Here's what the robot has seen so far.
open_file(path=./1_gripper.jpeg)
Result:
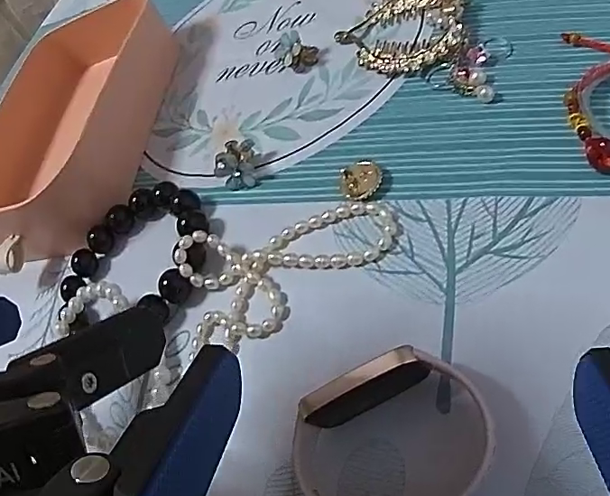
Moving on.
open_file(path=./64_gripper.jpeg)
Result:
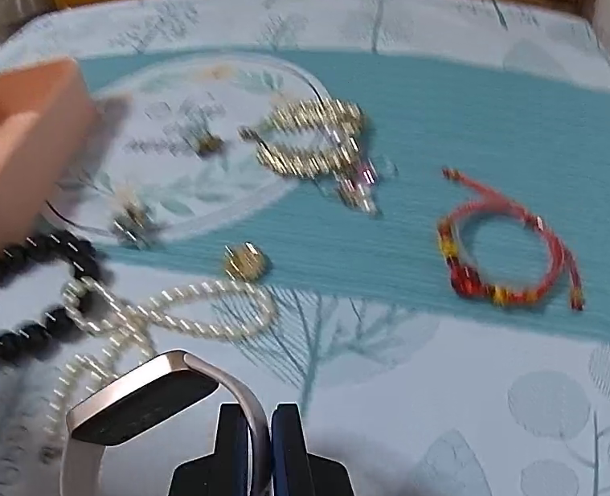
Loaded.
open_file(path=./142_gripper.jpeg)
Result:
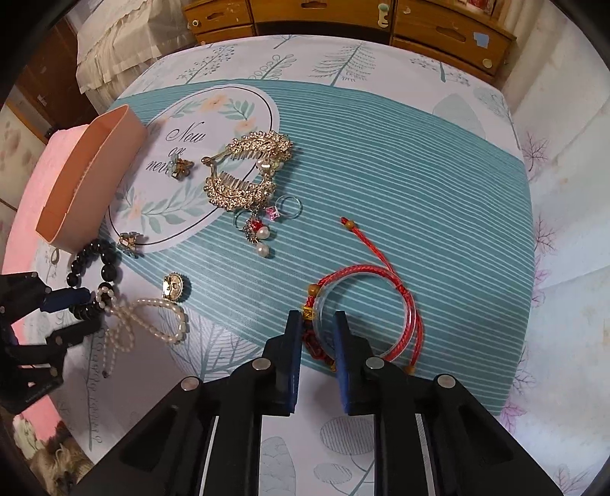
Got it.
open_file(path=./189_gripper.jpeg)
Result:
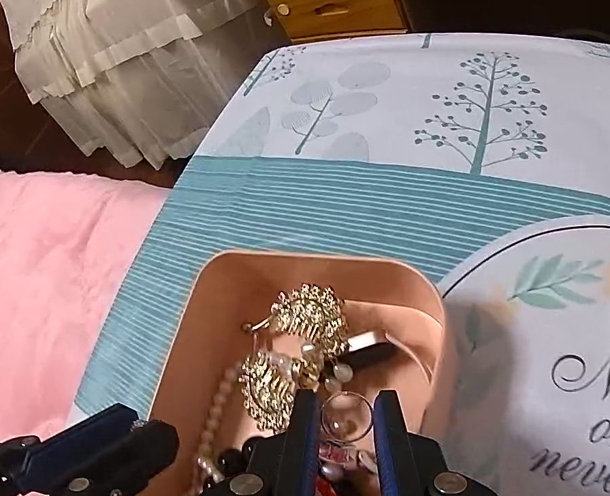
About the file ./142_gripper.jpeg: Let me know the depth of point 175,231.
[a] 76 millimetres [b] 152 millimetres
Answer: [b]
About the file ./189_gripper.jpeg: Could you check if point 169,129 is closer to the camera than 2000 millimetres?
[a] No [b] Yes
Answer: [b]
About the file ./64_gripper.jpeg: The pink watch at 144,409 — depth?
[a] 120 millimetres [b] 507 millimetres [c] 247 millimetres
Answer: [a]
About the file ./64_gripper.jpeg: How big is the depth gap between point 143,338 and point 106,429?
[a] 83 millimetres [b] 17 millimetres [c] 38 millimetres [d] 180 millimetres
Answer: [a]
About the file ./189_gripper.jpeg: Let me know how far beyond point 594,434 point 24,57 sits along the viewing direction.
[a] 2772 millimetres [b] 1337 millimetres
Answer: [b]
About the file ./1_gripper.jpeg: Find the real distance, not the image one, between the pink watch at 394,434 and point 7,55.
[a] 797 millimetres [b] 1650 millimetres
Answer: [b]
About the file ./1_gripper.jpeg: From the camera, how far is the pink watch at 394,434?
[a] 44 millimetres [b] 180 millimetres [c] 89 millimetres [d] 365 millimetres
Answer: [b]
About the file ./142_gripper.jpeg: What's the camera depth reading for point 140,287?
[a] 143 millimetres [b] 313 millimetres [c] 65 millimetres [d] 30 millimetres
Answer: [a]
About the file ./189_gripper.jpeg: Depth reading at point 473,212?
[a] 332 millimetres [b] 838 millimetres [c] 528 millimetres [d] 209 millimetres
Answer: [d]
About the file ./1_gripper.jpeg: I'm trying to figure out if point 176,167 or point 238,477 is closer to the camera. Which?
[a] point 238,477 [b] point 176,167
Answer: [a]
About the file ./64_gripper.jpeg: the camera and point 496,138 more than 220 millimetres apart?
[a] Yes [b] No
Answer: [a]
